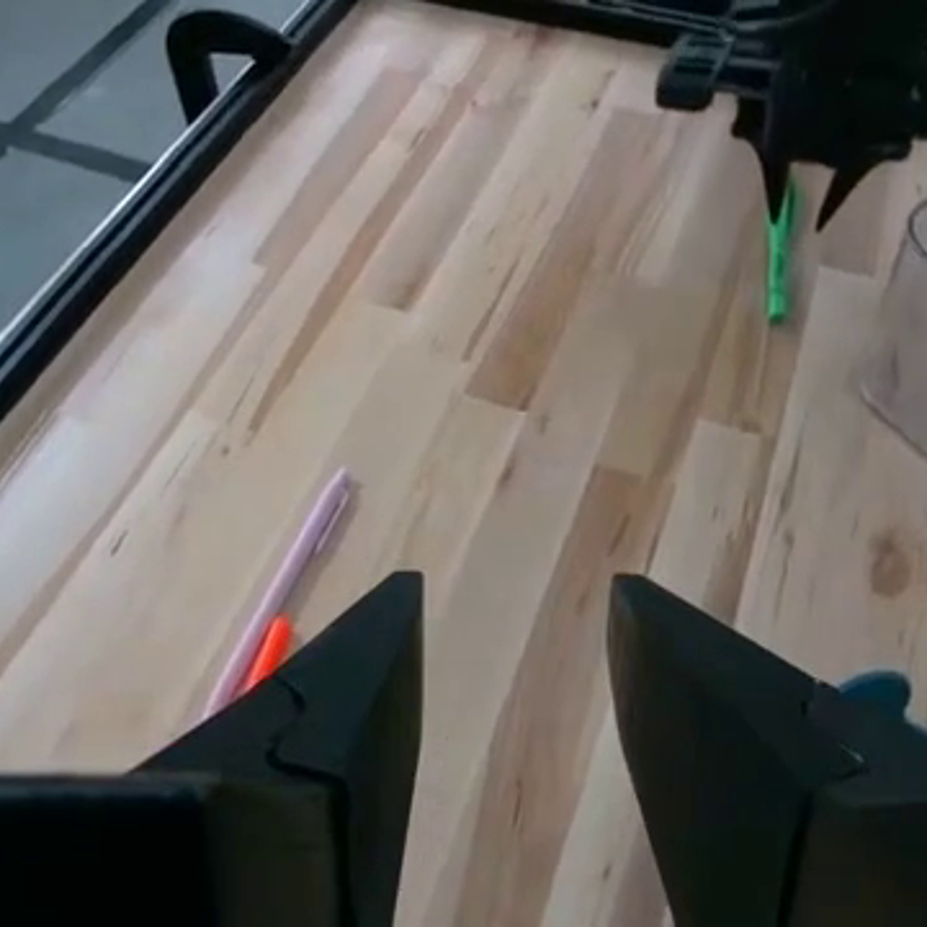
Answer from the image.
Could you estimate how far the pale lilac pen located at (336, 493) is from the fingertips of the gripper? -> 328 millimeters.
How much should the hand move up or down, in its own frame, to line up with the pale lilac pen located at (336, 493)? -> Down 102 millimeters.
